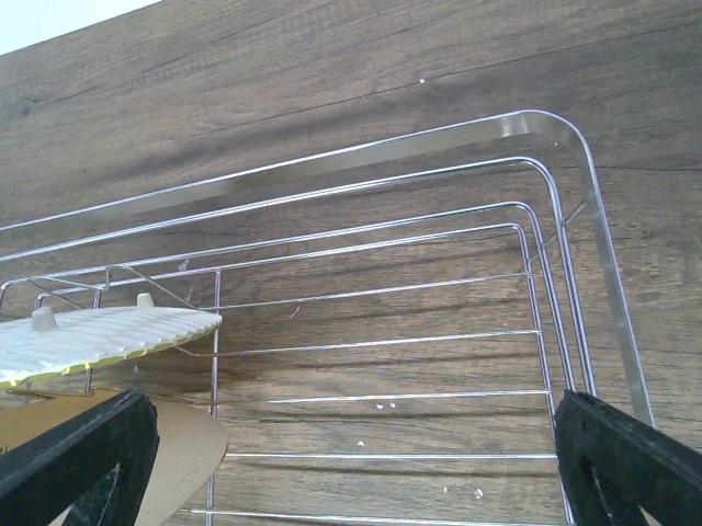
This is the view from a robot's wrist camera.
Prompt: How long is a straight line from the fingertips to the dish rack at pixel [418, 421]?
Response: 169 mm

